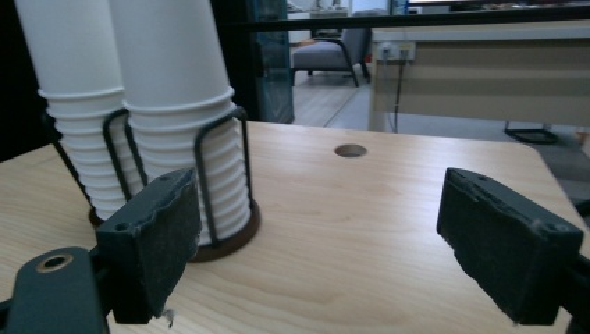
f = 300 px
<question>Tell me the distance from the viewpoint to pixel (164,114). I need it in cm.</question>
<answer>The distance from the camera to pixel (164,114) is 22.0 cm.</answer>
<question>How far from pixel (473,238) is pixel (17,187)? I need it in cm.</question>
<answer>The segment joining pixel (17,187) and pixel (473,238) has a length of 56.1 cm.</answer>
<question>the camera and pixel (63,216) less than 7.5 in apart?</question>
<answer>Nope.</answer>
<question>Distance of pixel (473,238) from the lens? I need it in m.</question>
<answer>The distance from the camera to pixel (473,238) is 0.078 m.</answer>
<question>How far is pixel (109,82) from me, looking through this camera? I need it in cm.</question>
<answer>Along the camera's viewing axis, pixel (109,82) is 26.4 cm out.</answer>
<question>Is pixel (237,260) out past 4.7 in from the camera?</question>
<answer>Yep.</answer>
